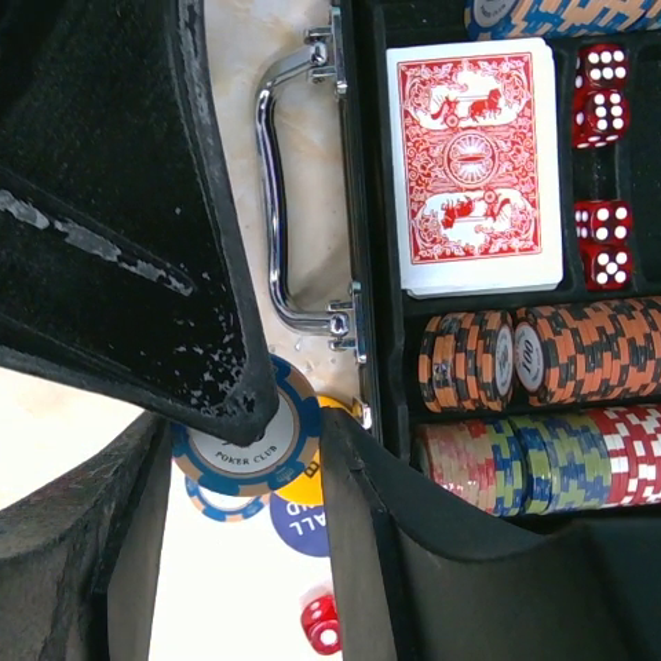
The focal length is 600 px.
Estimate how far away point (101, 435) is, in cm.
26.8
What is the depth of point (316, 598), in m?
0.277
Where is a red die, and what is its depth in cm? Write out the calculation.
Position in the image: (603, 68)
Endpoints: (577, 67), (628, 67)
Apparent size = 628 - 577 = 51 px
Physical size ≈ 2.0 cm
Distance = focal length × physical size / apparent size = 600 × 2.0 / 51 = 23.5 cm
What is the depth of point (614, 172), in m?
0.245
